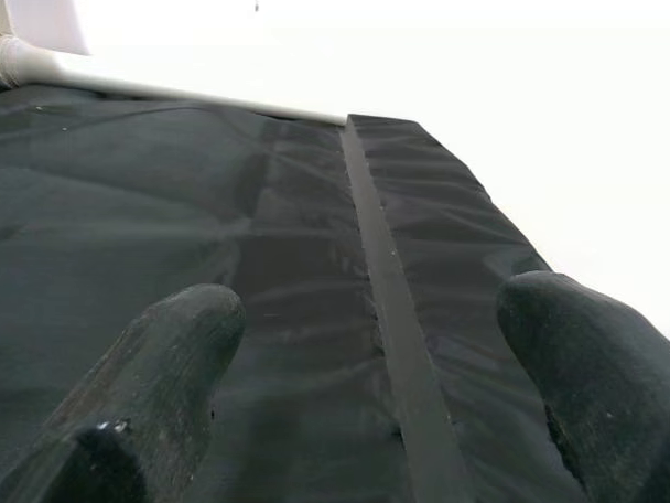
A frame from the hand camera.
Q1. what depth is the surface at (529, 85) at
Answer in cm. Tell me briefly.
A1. 57 cm.

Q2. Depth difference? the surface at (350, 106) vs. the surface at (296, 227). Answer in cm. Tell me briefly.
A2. by 29 cm

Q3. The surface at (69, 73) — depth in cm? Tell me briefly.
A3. 49 cm.

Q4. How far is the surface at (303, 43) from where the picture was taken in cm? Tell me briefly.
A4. The surface at (303, 43) sits about 54 cm away.

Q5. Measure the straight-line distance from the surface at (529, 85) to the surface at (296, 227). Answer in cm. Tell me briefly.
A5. The distance is about 44 cm.

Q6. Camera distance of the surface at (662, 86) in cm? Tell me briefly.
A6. I'd estimate 57 cm.

